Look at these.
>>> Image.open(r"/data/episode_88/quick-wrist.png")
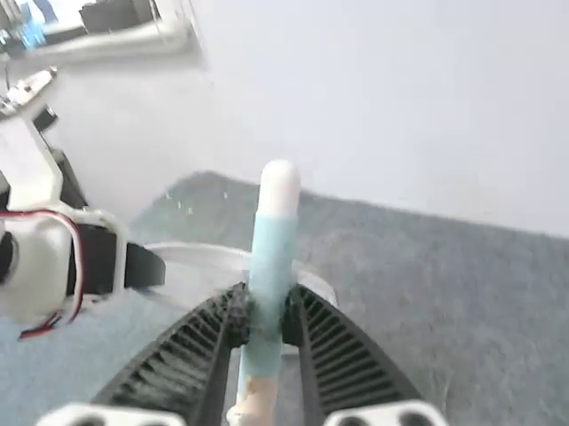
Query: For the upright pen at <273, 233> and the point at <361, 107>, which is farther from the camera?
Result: Farther: the point at <361, 107>
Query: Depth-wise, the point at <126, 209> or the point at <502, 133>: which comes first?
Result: Pretty sure it's the point at <502, 133>.
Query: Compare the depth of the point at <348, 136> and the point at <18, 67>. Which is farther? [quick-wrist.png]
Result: The point at <18, 67> is farther.
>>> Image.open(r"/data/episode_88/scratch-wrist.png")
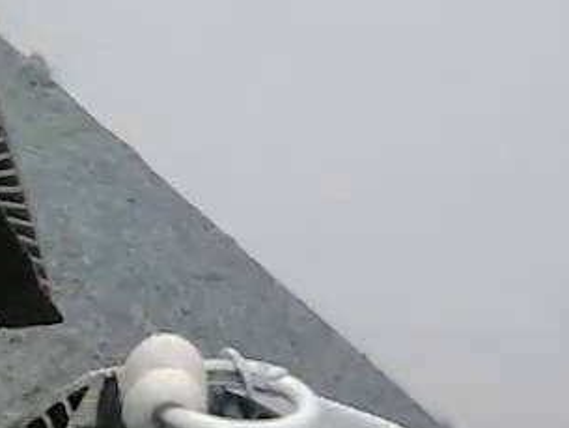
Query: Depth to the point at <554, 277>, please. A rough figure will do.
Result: 0.52 m or so.
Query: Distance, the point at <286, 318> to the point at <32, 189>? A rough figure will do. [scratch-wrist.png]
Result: About 0.18 m.
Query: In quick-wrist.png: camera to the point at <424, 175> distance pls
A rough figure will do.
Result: 0.54 m, roughly.
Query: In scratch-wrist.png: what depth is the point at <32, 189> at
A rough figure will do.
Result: About 0.51 m.
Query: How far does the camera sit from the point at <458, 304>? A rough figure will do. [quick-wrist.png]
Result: About 0.41 m.
